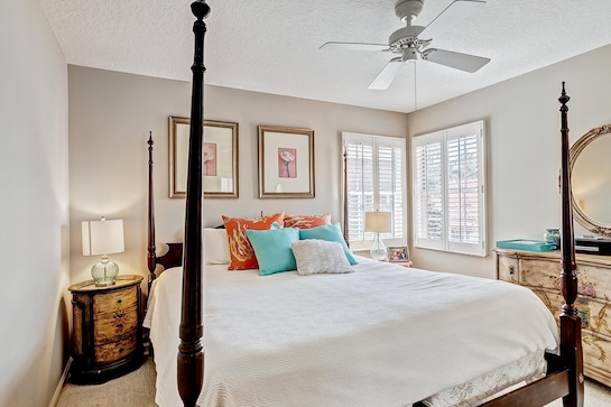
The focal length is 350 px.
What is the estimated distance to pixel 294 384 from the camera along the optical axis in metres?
1.20

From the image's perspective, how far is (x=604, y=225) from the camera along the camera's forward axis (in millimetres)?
2910

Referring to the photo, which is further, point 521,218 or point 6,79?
point 521,218

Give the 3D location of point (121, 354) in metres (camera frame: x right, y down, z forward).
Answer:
(-1.45, 1.19, 2.72)

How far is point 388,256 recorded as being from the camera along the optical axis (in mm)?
4540

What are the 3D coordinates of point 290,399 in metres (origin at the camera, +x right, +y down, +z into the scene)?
(-0.05, 0.66, 1.17)

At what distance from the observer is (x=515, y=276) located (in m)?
3.09

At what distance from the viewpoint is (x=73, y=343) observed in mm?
2647

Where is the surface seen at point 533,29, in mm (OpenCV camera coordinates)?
(1676, -1282, 2635)

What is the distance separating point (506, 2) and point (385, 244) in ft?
9.95

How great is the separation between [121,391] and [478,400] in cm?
232

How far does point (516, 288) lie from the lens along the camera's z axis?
205 cm

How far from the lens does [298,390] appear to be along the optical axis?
1.19 meters

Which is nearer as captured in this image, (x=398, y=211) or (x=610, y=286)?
(x=610, y=286)

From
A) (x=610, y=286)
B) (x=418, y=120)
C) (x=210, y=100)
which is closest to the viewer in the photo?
(x=610, y=286)

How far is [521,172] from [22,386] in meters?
4.24

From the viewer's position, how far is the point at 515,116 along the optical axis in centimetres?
363

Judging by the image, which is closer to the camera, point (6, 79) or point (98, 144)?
point (6, 79)

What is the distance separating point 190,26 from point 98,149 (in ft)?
4.88

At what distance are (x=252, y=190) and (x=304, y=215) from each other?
67 centimetres

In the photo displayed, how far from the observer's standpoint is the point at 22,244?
174cm

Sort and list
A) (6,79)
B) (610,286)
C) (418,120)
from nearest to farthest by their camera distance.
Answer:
(6,79) < (610,286) < (418,120)

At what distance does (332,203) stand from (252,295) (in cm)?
244
